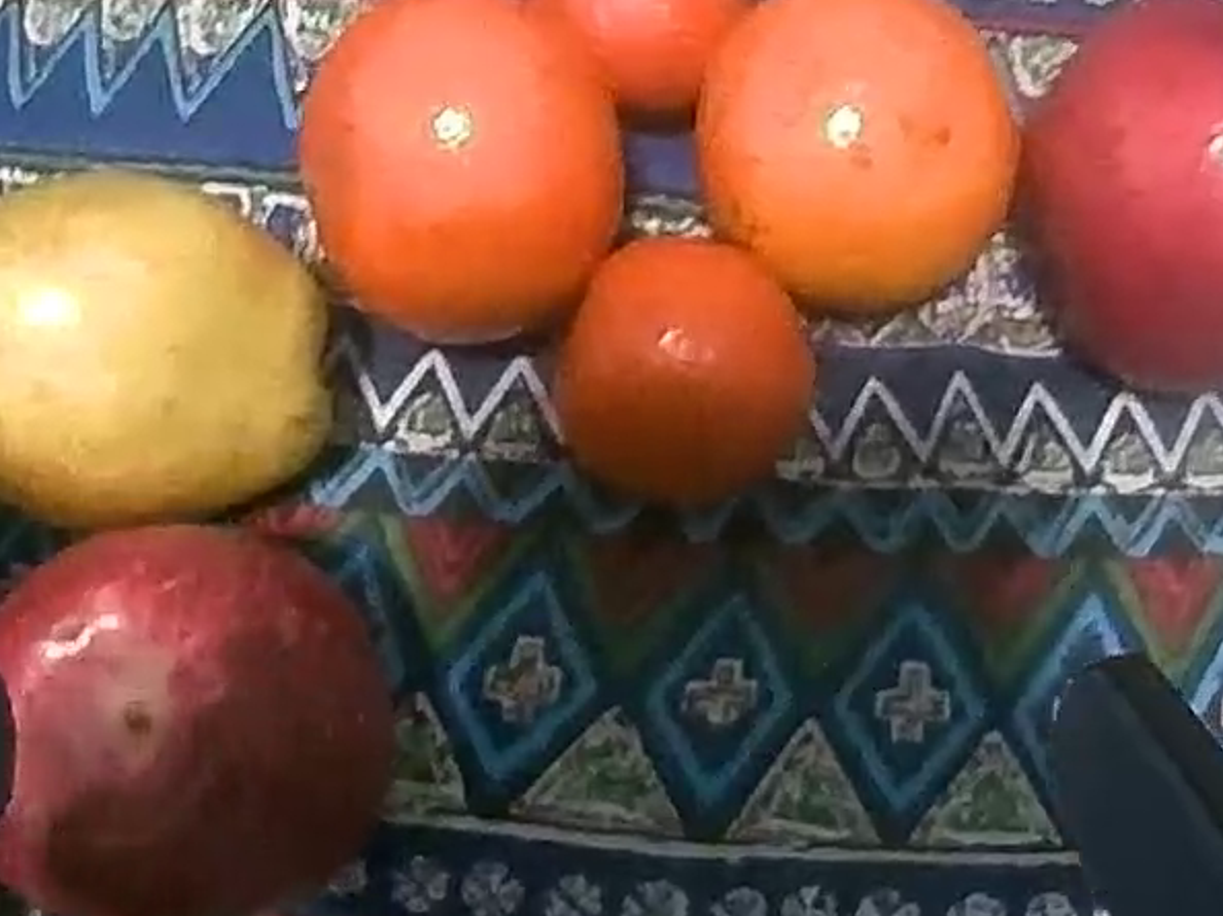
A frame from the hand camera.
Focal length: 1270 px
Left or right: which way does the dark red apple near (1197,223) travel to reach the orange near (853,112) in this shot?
Left.
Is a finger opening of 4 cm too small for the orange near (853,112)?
Yes.
